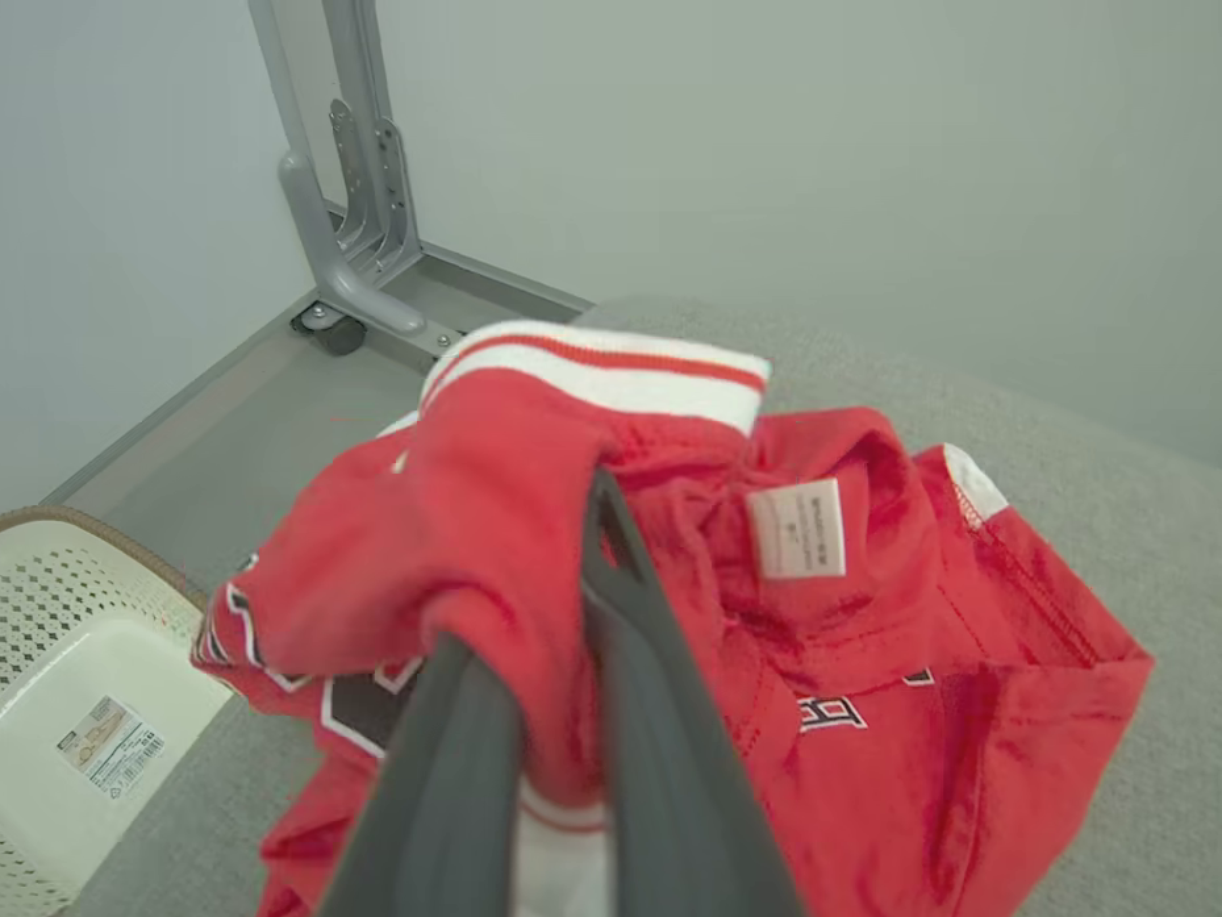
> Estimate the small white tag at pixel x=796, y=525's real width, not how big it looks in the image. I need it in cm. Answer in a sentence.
The small white tag at pixel x=796, y=525 is roughly 2.5 cm across.
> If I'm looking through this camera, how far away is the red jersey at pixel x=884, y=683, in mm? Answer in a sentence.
The red jersey at pixel x=884, y=683 has a depth from the camera of 204 mm.
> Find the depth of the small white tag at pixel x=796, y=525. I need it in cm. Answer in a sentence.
From the viewpoint of this photo, the small white tag at pixel x=796, y=525 is 19.4 cm away.
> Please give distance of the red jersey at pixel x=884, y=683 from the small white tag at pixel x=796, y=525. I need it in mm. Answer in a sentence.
The 3D distance between the red jersey at pixel x=884, y=683 and the small white tag at pixel x=796, y=525 comes to 63 mm.
